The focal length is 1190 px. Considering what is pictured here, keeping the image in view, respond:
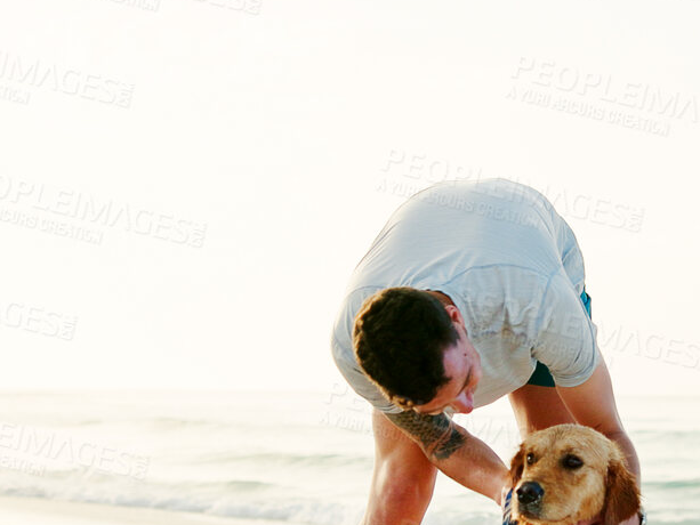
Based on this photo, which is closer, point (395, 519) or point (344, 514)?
point (395, 519)

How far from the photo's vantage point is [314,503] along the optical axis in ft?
43.1

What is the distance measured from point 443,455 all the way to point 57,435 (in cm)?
2065

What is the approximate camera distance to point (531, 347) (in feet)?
10.3

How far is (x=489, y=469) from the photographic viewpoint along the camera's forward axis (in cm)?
328

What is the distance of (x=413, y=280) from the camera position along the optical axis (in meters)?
3.07

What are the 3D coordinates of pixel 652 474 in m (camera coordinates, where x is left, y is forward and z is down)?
(-4.06, 15.46, 2.85)

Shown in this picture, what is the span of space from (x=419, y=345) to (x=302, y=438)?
59.0 feet

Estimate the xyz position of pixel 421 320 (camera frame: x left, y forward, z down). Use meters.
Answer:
(-0.17, 2.70, 0.13)

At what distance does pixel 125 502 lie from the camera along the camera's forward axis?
42.8ft

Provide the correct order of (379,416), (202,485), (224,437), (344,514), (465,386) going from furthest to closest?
(224,437), (202,485), (344,514), (379,416), (465,386)

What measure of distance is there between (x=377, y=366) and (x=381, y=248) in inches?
26.2

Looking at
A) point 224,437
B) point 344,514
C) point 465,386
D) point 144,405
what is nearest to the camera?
point 465,386

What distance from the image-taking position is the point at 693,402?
93.0 feet

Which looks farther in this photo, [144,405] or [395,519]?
[144,405]

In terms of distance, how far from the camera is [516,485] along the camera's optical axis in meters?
3.08

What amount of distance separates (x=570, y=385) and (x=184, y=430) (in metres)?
20.8

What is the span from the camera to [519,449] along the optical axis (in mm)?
3239

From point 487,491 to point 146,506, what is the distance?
10188mm

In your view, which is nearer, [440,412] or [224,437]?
[440,412]

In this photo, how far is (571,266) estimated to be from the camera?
356cm

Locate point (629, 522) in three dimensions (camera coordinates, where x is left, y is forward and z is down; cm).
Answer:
(-76, 314, 71)

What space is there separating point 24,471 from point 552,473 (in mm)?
12313
